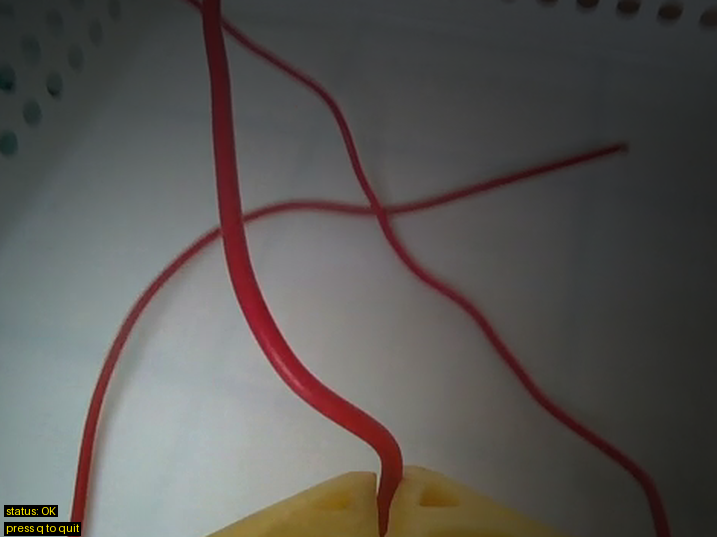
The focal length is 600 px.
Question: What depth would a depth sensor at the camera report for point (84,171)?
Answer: 0.221 meters

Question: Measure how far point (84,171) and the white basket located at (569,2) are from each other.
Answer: 0.190 meters

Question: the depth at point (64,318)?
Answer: 0.189 meters

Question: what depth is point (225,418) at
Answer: 0.169 meters

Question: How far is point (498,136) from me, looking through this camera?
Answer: 0.218 meters

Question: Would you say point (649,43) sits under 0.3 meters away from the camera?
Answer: yes

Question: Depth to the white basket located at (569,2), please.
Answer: 0.225 meters

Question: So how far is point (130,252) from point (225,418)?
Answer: 0.069 meters

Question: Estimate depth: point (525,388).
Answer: 0.168 meters

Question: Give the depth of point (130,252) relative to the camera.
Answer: 0.201 meters

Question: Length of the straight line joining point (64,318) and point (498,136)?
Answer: 0.158 meters

